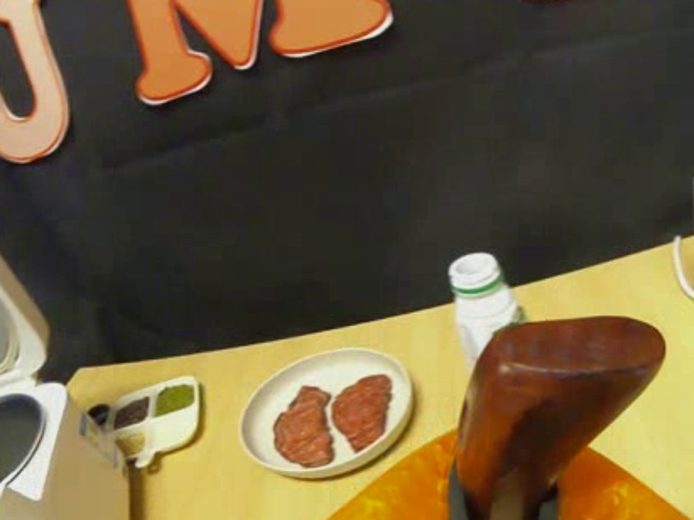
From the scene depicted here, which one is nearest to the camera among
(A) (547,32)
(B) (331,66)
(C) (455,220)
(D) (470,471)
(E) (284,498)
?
(D) (470,471)

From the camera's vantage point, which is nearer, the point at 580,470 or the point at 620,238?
the point at 580,470

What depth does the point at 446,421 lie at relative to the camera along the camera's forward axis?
0.52m

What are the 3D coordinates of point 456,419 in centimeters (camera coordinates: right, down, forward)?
(10.1, 18.5, 52.0)

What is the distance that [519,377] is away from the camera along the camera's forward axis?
7.6cm

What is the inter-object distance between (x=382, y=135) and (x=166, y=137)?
0.31m

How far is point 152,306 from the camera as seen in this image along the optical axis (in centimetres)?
93.2

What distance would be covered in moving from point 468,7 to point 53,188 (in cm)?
73.9

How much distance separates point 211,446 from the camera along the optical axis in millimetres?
616

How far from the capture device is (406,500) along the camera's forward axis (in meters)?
0.11

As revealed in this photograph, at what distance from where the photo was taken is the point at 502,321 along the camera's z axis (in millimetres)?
400

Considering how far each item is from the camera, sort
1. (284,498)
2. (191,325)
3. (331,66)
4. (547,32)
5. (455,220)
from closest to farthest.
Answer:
(284,498), (547,32), (331,66), (455,220), (191,325)

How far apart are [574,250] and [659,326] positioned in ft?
0.78

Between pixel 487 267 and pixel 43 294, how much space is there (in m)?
1.00

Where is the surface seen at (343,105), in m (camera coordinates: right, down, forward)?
(-0.010, -0.217, 0.658)

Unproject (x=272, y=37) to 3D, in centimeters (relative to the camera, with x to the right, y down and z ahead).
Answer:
(-10.6, -30.4, 62.3)

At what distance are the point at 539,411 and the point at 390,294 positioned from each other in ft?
2.41

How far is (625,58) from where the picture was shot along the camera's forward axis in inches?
21.83

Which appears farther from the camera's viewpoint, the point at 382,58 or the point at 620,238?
the point at 620,238

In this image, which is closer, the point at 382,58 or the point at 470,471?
the point at 470,471

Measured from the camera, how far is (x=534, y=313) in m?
0.62

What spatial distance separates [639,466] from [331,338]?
460 millimetres

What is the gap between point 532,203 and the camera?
68.8cm
